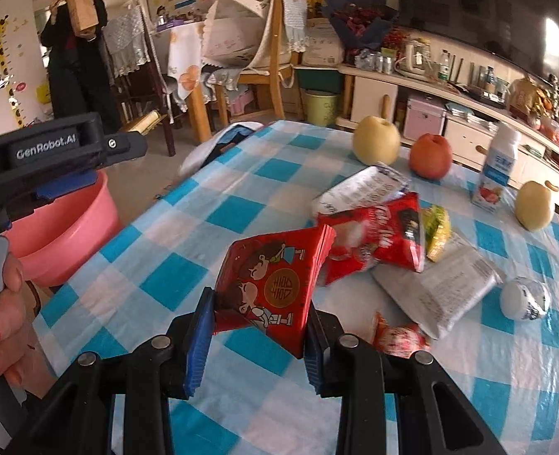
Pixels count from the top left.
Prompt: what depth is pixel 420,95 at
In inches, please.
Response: ~44.0in

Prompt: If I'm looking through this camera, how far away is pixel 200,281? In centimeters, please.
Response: ~23.4cm

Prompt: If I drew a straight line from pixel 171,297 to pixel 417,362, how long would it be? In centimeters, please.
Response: ~21.6cm

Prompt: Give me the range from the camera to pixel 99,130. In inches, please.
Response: ~3.3in

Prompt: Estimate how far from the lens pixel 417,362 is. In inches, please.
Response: ~2.5in

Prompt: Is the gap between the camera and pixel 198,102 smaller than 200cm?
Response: yes

